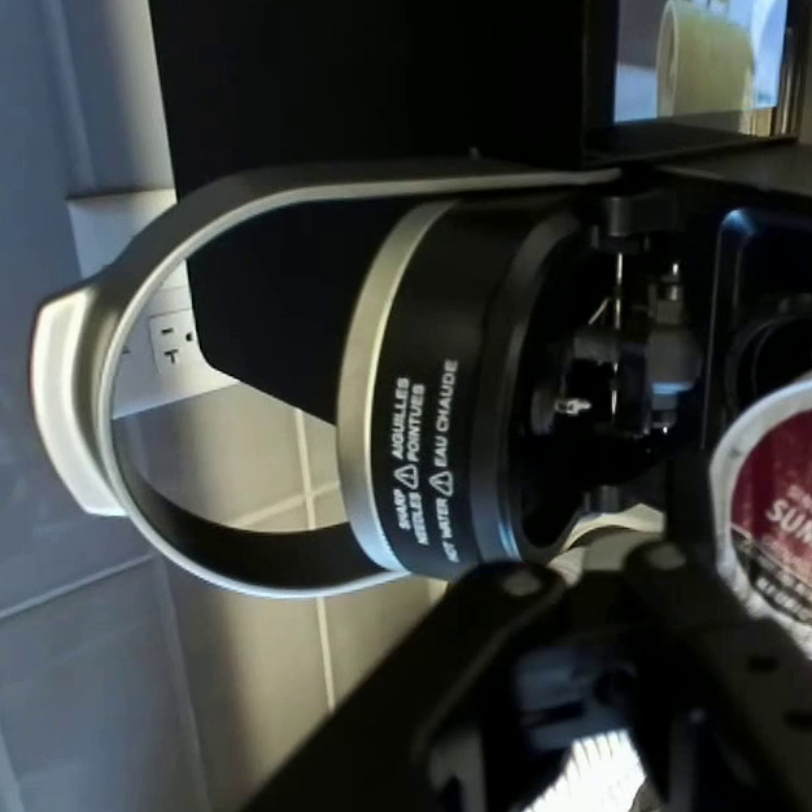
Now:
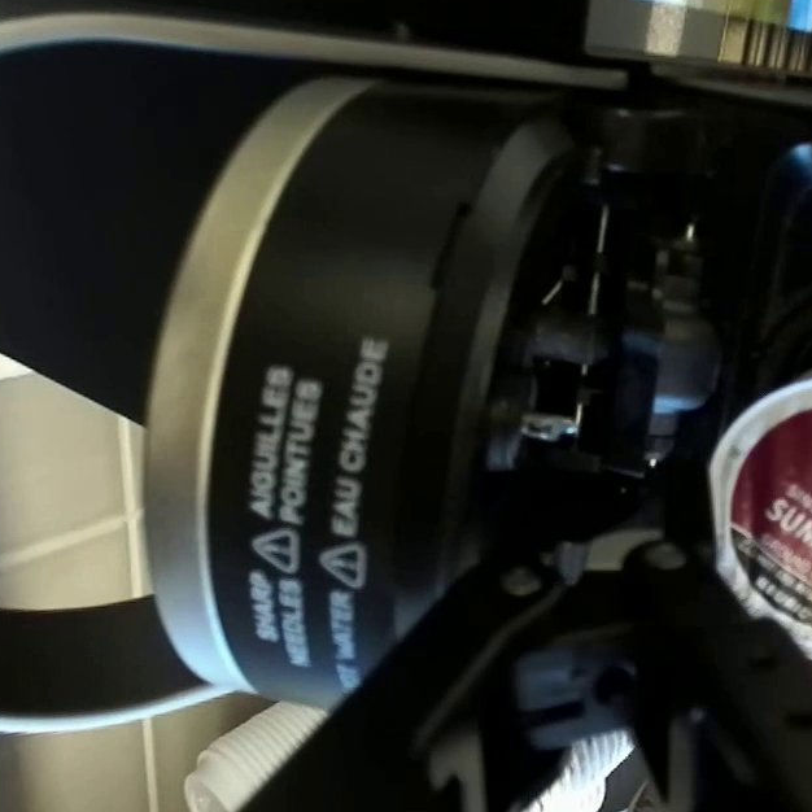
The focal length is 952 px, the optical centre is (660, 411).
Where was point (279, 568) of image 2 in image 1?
[409, 486]
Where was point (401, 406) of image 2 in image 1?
[467, 395]
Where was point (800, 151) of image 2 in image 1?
[736, 213]
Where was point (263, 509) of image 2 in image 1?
[398, 454]
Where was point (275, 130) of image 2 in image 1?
[398, 240]
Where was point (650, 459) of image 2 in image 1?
[660, 427]
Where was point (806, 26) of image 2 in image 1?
[770, 104]
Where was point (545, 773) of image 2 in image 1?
on the gripper
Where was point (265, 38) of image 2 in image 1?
[388, 185]
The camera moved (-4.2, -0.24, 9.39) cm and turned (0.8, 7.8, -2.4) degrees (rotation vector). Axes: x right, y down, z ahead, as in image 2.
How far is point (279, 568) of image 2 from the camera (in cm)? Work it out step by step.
Match in image 1: (409, 486)
Lens distortion: small
Without the rotation = (409, 486) rotated by (-0.8, -7.8, 2.4) degrees = (261, 489)
Shift in y = 489 - 568 = -79 px
Pixels from centre = 489 - 411 = 78 px
Depth = (focal length * move down - pixels from centre * move ahead) / shift = (952 * (-0.24) - 78 * 9.39) / (-79) = (-228.48 - 732.42) / (-79) = -960.9 / (-79) = 12.2 cm
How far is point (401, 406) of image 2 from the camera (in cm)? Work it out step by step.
Match in image 1: (467, 395)
Lens distortion: small
Without the rotation = (467, 395) rotated by (-0.8, -7.8, 2.4) degrees = (328, 397)
Shift in x = 328 - 401 = -73 px
Pixels from centre = 328 - 660 = -332 px
Depth = (focal length * move right - pixels from centre * move ahead) / shift = (952 * (-4.2) - (-332) * 9.39) / (-73) = (-3998.4 - (-3117.48)) / (-73) = -880.92 / (-73) = 12.1 cm
